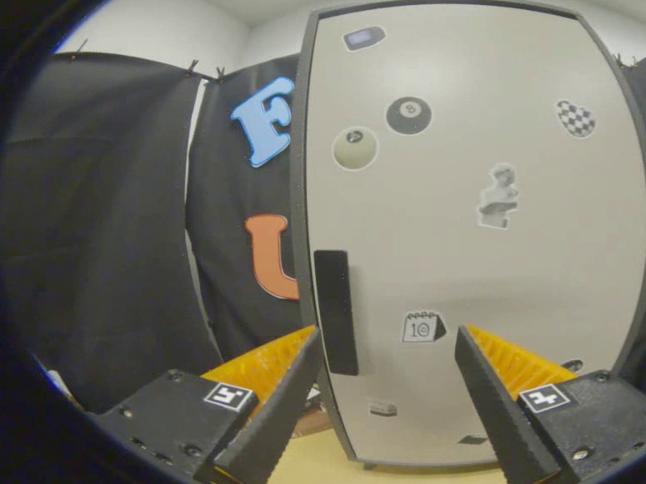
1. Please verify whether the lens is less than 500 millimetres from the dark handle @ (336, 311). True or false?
true
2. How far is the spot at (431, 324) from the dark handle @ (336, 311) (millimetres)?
Somewhere around 91 millimetres.
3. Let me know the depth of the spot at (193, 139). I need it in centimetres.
102.1 centimetres.
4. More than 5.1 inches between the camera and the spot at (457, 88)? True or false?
true
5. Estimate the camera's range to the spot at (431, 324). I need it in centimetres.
Approximately 23.2 centimetres.
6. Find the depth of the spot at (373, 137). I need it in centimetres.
About 23.2 centimetres.
